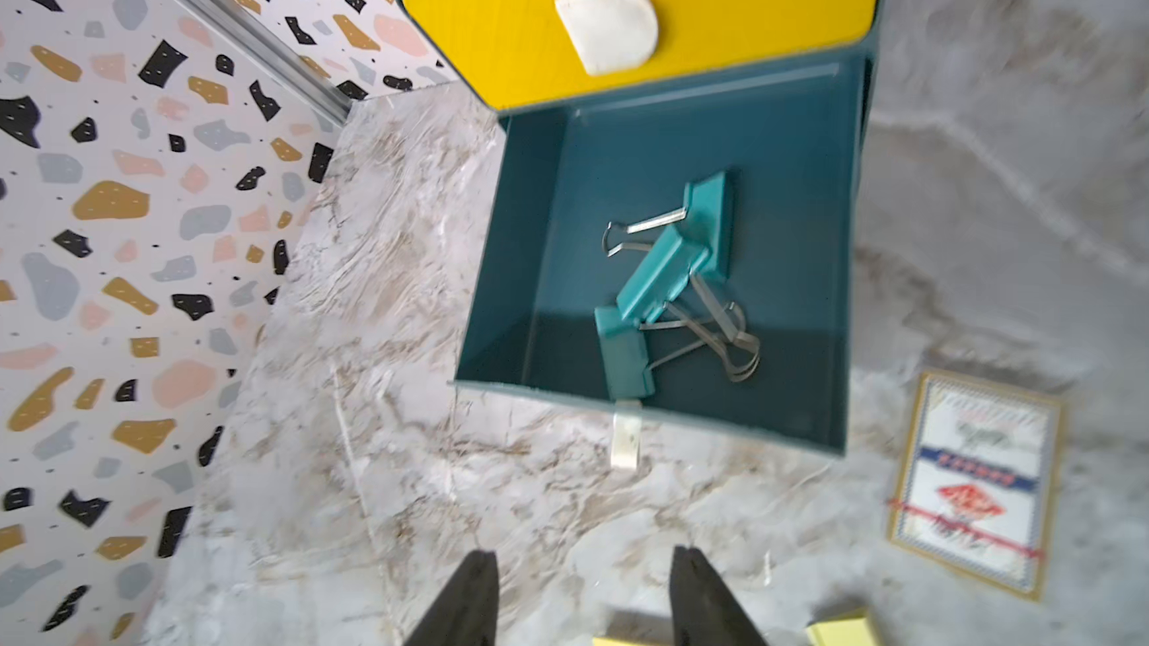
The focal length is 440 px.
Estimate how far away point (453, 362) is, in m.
0.41
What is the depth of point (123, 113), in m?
0.49
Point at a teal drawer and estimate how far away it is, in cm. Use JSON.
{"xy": [785, 234], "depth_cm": 23.8}
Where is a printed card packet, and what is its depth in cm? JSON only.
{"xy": [977, 481], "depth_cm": 21.7}
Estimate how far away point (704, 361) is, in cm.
24.1
